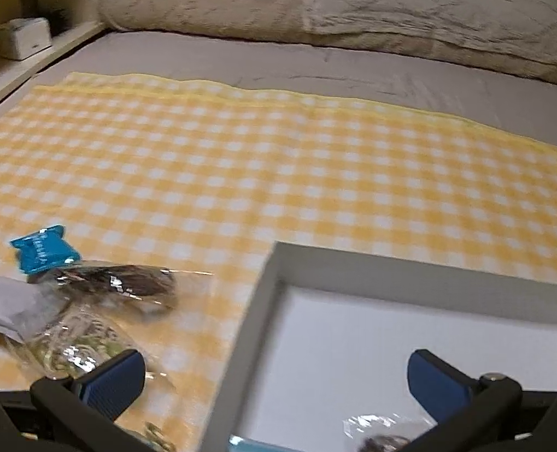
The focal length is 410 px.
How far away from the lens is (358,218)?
0.423 meters

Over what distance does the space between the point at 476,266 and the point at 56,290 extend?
0.398 metres

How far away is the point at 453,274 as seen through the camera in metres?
0.312

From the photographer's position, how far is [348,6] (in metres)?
0.786

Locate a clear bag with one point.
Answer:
(379, 435)

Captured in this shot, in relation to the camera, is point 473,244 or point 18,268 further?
point 473,244

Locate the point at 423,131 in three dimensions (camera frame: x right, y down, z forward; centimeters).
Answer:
(20.9, -13.9, 55.4)

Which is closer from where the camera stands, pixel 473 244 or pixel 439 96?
pixel 473 244

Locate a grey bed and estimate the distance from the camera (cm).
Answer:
(379,81), 69.3 cm

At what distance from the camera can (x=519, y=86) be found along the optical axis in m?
0.723

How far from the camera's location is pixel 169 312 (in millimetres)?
332

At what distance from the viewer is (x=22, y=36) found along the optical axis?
27.84 inches

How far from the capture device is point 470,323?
31.6 cm

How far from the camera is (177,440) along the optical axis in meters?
0.246

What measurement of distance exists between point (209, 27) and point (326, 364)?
0.806 m

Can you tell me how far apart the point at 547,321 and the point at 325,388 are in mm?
220

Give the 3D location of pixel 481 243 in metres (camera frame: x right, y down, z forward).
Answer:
(0.214, 0.016, 0.393)

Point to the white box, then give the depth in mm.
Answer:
[435, 338], 307 mm

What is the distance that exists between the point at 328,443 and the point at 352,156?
1.172ft

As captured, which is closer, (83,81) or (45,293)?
(45,293)

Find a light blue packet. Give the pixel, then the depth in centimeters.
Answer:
(265,448), 22.2 centimeters
